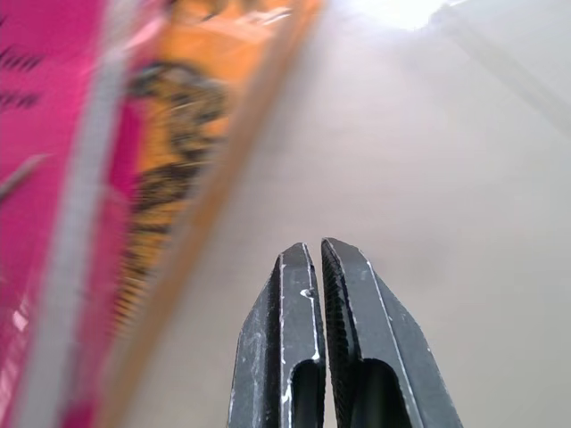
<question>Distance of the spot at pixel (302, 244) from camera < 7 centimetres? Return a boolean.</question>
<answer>false</answer>
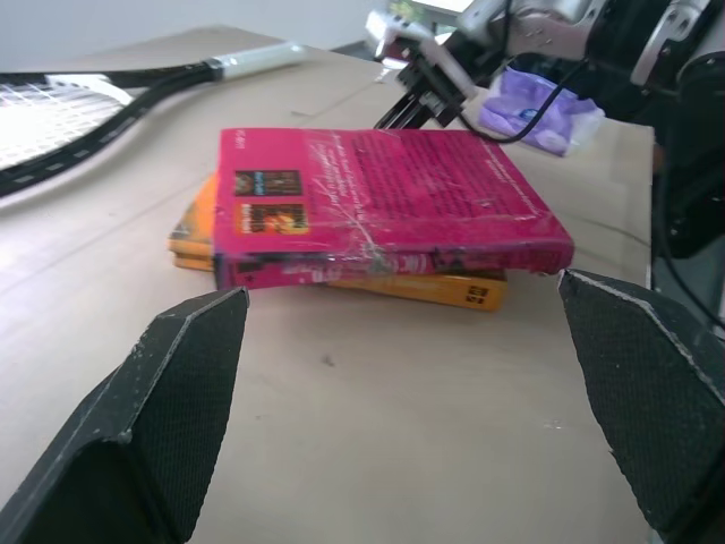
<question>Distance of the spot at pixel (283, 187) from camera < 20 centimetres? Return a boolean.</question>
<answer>false</answer>
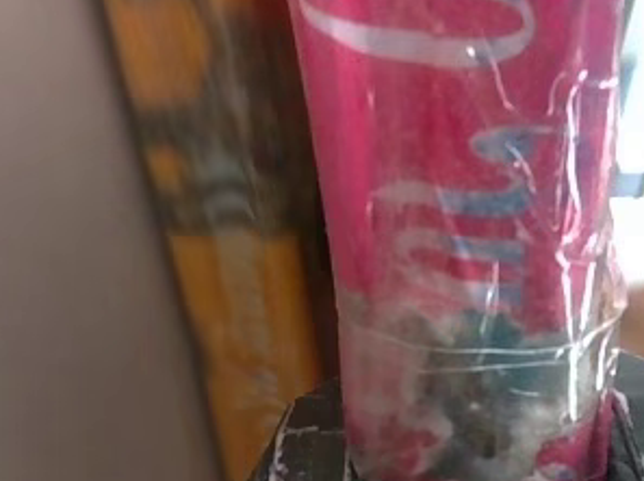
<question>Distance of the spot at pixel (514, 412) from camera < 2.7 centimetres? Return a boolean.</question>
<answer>false</answer>
